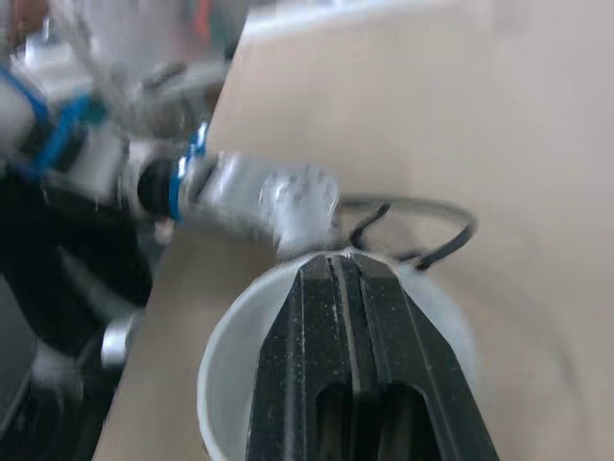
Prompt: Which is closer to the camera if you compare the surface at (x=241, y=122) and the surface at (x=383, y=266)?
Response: surface at (x=383, y=266)

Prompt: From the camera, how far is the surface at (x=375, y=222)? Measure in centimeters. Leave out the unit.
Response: 30.6

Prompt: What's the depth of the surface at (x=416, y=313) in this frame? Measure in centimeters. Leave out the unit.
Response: 6.8

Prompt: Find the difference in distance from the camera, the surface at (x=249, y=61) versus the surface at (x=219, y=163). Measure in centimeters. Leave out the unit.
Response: 27.3

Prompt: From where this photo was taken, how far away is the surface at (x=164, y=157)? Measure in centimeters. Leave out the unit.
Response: 28.8

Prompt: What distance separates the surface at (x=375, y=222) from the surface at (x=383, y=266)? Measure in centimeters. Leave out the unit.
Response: 23.1

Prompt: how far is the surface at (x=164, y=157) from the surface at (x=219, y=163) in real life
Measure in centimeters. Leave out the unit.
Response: 4.6

